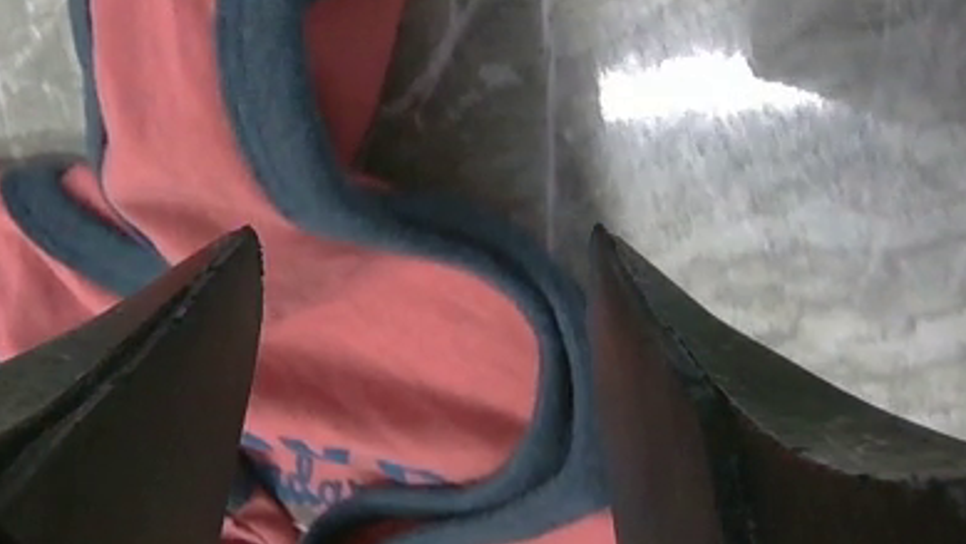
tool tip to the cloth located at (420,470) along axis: 0.009 meters
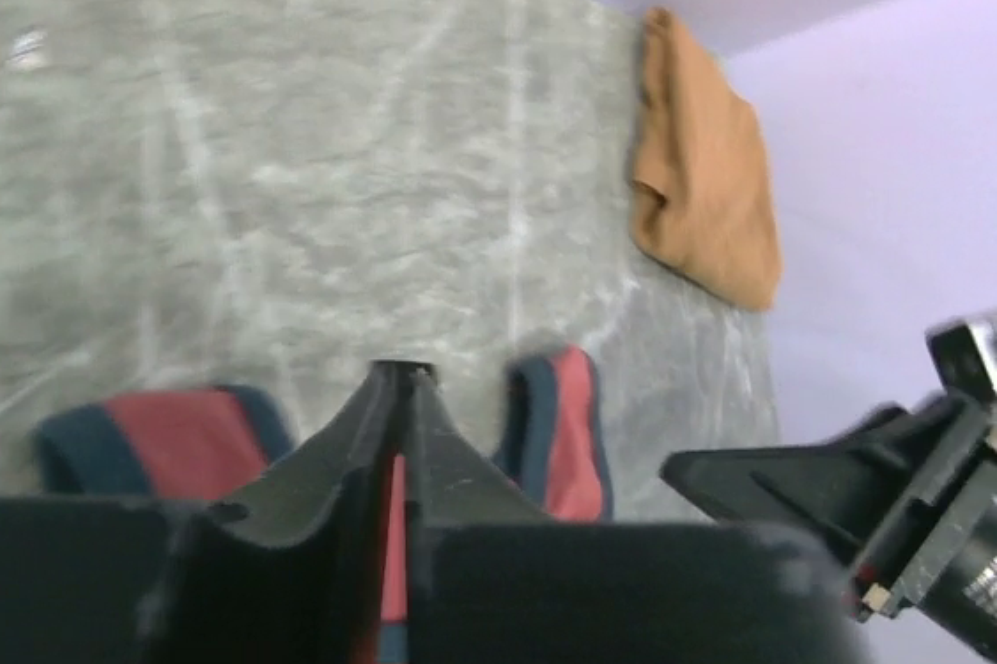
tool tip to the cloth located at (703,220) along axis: 0.273 meters
